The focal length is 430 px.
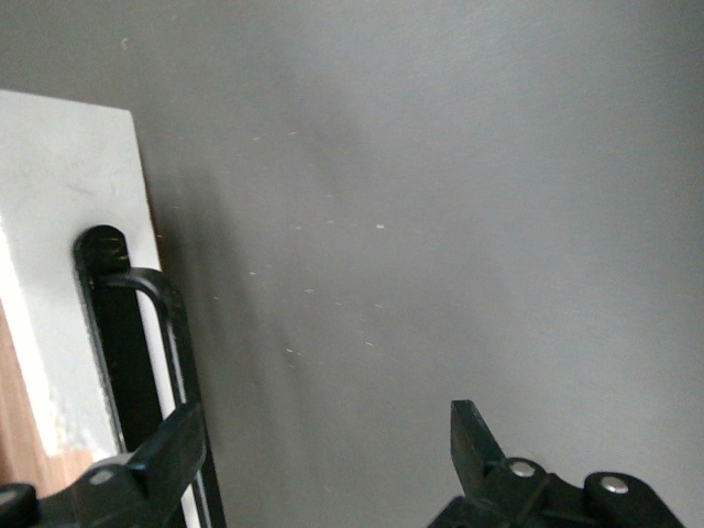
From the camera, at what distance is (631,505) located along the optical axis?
0.09m

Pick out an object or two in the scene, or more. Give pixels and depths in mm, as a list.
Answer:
- handle (121,319): 195 mm

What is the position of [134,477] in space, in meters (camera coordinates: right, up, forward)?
(-0.057, -0.054, 0.109)

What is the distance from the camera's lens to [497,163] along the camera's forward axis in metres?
0.29

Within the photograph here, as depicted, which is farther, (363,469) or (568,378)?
(363,469)

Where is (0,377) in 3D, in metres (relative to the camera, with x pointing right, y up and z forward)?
(-0.156, -0.048, 0.187)

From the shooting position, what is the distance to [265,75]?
311 millimetres

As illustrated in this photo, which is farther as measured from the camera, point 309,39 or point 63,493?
point 309,39

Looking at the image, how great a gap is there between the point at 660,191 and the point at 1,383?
38.8 centimetres

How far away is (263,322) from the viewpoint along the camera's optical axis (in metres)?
0.36

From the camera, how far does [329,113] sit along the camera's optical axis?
0.31 meters

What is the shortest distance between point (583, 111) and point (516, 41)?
0.209ft

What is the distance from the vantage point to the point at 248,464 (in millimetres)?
402

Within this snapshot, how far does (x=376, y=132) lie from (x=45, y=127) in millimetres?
199

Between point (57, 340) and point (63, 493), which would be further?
point (57, 340)

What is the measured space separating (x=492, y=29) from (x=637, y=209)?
155 mm

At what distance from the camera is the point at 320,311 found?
0.35m

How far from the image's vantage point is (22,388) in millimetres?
174
